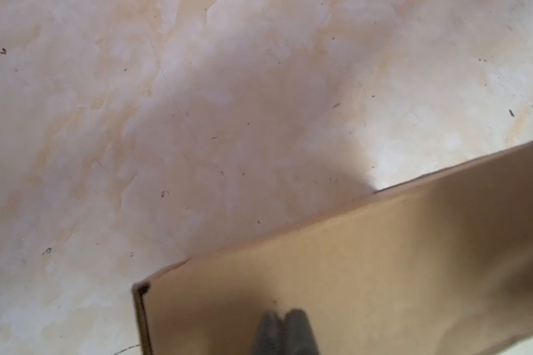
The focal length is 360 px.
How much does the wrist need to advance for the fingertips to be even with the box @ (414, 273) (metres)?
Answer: 0.017 metres
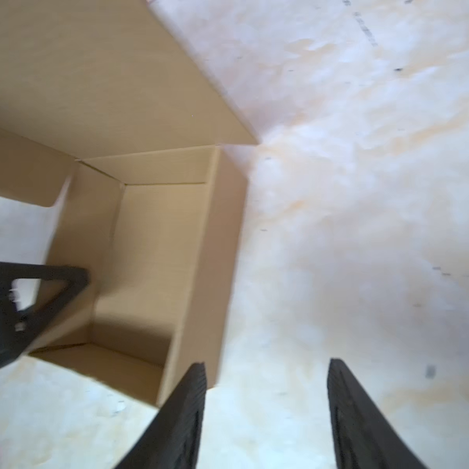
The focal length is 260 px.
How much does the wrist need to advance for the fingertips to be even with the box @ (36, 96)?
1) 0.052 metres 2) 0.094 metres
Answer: 2)
